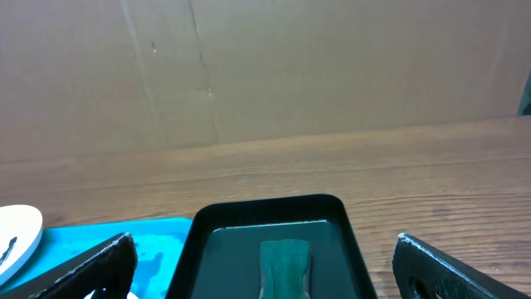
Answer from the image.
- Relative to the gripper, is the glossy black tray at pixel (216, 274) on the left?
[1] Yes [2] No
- 1
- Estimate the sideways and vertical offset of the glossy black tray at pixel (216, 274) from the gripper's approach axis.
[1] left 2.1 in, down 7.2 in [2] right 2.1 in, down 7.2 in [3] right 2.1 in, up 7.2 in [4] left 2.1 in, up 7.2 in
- 1
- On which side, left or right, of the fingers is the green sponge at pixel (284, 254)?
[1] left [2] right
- 2
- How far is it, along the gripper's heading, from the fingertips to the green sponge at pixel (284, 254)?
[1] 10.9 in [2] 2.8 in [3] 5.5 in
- 3
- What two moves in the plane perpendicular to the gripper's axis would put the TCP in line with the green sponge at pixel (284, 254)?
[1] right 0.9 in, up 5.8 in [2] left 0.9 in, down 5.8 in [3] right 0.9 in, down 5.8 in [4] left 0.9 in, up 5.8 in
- 3
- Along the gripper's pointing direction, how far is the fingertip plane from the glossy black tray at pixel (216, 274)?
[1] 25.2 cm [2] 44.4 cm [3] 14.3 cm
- 3
